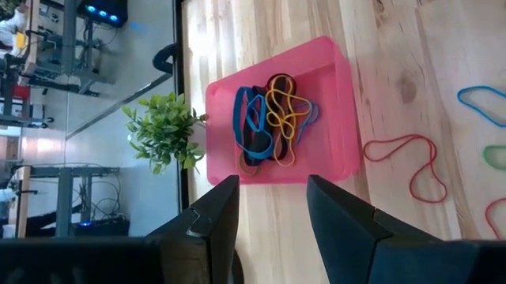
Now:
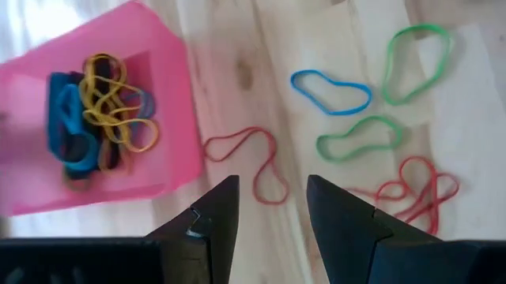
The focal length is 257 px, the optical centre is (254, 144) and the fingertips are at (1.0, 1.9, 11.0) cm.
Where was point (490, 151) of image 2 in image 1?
out of view
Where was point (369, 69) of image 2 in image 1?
out of view
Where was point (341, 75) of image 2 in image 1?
out of view
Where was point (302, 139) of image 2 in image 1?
[466, 148]
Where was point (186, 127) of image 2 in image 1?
[349, 131]
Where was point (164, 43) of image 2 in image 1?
[339, 66]
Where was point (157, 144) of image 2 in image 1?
[319, 143]
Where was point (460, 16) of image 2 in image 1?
out of view
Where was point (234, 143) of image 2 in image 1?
[393, 147]
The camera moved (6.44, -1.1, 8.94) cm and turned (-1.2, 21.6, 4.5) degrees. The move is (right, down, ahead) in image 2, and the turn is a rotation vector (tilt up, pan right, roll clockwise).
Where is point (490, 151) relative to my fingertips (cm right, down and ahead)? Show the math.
In image 1: out of view, so can't triangulate
Depth ≈ 19.4 cm
Right of the camera ≈ 18.1 cm
Down from the camera ≈ 0.5 cm
Offset = (right, down, depth) − fingertips = (18.1, 0.5, 19.4) − (1.0, 1.9, 11.0) = (17.1, -1.4, 8.4) cm
Between the fingers? no
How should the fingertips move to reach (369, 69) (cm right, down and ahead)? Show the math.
In image 1: out of view, so can't triangulate
Depth ≈ 22.5 cm
Right of the camera = (x − centre x) × depth / focal length = (369 − 254) × 22.5 / 257 = 10.1 cm
Down from the camera = (y − centre y) × depth / focal length = (69 − 144) × 22.5 / 257 = -6.6 cm
Offset = (right, down, depth) − fingertips = (10.1, -6.6, 22.5) − (1.0, 1.9, 11.0) = (9.1, -8.5, 11.5) cm
Between the fingers? no
